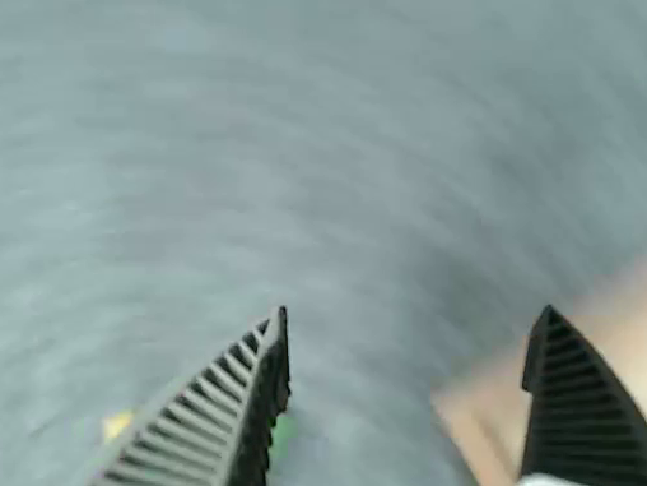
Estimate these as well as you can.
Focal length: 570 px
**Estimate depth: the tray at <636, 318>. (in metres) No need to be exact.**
About 0.20 m from the camera.

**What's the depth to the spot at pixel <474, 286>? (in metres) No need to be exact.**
It's about 0.21 m away.

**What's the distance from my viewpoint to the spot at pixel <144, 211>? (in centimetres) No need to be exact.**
It's about 26 cm away.

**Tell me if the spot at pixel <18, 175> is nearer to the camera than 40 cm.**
yes

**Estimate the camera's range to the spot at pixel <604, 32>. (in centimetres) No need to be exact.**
Roughly 23 cm from the viewpoint.

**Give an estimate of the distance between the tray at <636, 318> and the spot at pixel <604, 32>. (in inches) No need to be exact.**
That's roughly 4 in.

